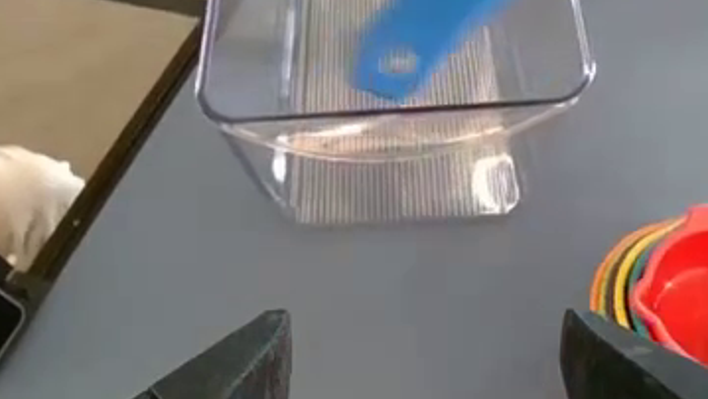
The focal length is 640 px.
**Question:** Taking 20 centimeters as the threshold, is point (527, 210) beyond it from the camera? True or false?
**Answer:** true

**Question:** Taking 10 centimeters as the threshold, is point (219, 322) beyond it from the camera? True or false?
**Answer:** true

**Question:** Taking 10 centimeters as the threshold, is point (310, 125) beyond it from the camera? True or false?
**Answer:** true

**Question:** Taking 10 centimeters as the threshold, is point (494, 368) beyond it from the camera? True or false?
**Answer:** true

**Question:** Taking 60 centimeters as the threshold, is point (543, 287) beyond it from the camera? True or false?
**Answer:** false

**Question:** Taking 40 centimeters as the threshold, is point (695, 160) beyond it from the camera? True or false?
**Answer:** false

